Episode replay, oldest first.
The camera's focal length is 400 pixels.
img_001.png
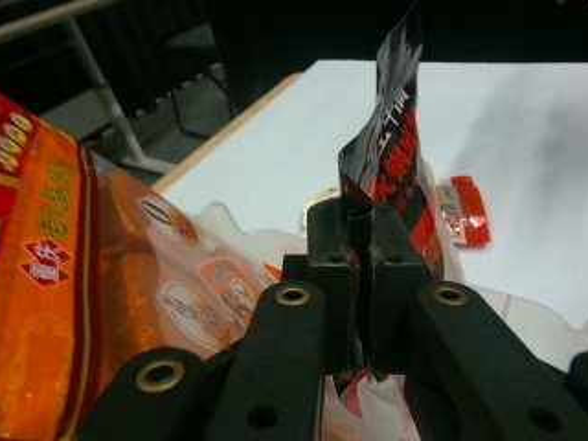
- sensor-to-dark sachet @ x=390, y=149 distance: 12.1 centimeters
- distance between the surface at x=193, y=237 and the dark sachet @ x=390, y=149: 12.7 centimeters
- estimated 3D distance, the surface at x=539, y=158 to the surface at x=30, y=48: 193.2 centimeters
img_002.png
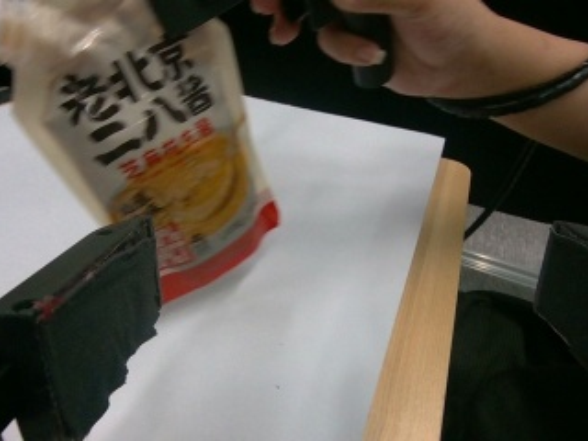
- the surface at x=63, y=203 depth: 33.8 centimeters
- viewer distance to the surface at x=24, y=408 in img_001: 8.5 centimeters
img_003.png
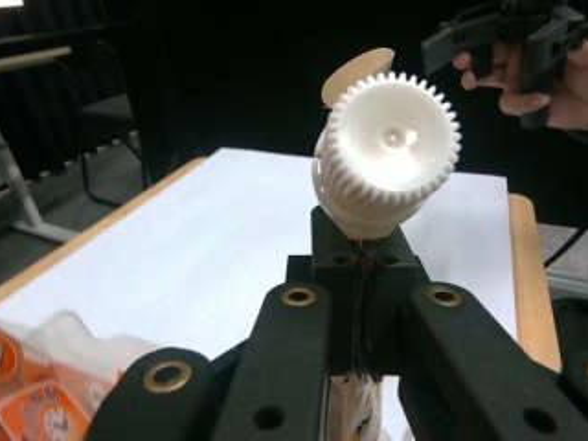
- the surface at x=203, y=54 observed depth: 143.5 centimeters
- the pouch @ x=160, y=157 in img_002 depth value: 18.2 centimeters
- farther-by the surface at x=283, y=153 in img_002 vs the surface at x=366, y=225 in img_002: 9.8 centimeters
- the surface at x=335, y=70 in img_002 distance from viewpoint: 114.3 centimeters
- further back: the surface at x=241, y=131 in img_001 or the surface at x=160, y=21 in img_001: The surface at x=160, y=21 in img_001
